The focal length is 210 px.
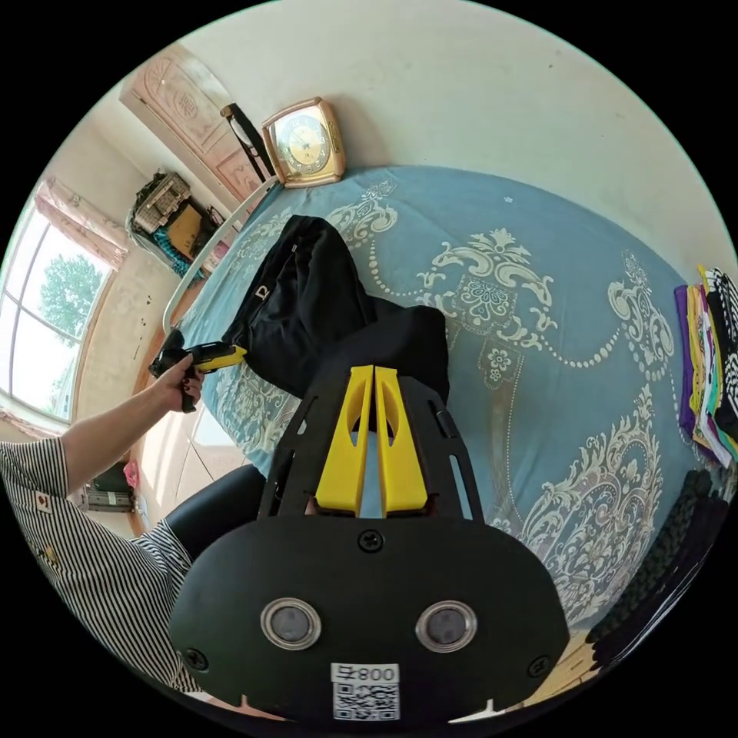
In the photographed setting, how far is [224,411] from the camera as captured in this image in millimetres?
348

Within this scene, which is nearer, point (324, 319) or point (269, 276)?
point (324, 319)

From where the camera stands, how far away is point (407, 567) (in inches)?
1.53

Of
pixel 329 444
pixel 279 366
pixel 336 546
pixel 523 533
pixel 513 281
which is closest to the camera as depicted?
pixel 336 546

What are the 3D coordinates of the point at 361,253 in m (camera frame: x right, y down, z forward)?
(-0.018, -0.219, 0.349)

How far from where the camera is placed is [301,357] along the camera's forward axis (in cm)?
31.7

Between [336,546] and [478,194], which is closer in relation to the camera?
[336,546]

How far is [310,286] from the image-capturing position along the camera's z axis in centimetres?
32.3

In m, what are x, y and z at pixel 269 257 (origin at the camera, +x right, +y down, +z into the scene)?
(-0.228, -0.266, 0.408)

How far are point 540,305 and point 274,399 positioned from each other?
414 millimetres

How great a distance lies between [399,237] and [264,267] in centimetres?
29.1

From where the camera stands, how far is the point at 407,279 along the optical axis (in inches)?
11.99

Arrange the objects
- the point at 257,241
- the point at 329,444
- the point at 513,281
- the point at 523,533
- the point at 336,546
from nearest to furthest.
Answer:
the point at 336,546
the point at 329,444
the point at 523,533
the point at 513,281
the point at 257,241

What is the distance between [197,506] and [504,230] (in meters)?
0.68

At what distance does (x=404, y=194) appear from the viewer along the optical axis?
1.184 feet

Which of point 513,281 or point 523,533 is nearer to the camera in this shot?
point 523,533

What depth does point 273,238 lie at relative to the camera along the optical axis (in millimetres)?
467

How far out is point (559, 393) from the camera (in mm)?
198

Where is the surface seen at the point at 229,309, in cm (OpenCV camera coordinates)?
(-33.9, -15.9, 43.5)

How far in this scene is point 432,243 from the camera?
12.14 inches

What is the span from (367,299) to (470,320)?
0.490 ft

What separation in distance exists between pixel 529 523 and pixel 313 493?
0.26 metres

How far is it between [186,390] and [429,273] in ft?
1.41
